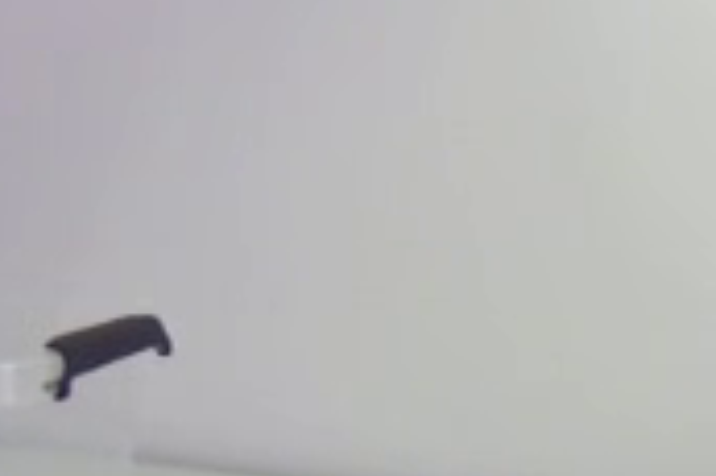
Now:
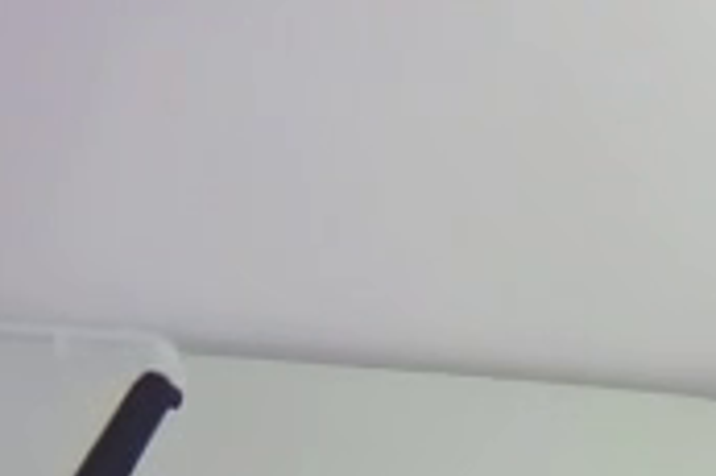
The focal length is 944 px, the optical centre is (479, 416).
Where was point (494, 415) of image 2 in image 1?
out of view
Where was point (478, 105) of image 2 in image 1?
[461, 233]
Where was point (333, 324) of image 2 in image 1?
[319, 446]
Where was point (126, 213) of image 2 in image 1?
hidden
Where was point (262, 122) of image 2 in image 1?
[269, 243]
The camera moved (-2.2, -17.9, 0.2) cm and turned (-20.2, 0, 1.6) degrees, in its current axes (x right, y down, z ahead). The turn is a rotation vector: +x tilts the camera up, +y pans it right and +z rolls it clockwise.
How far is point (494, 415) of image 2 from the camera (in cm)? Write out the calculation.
In image 1: out of view, so can't triangulate
Depth by eye ~ 73.9 cm
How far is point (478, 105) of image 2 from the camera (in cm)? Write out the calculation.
In image 1: (461, 233)
Lens distortion: too large to triangulate
Depth by eye ~ 67.2 cm
